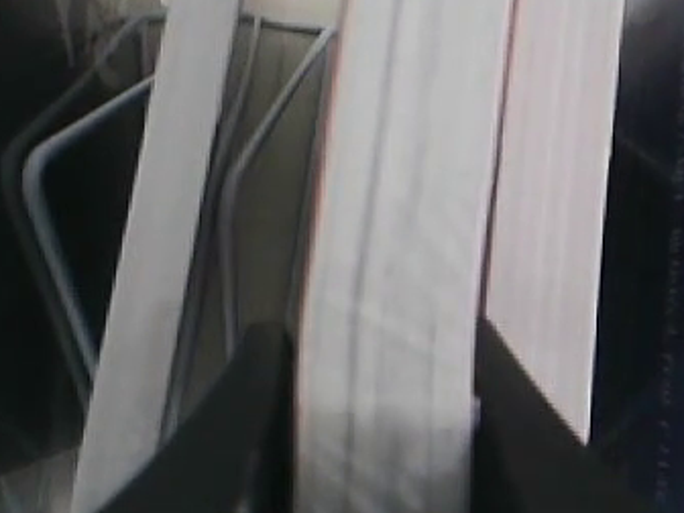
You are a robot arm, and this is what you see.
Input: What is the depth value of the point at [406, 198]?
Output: around 9.1 cm
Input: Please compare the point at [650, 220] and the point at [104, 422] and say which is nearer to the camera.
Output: the point at [104, 422]
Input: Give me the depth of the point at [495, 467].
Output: around 8.6 cm
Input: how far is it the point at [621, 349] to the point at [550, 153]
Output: around 6.3 cm
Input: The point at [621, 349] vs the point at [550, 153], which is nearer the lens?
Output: the point at [550, 153]
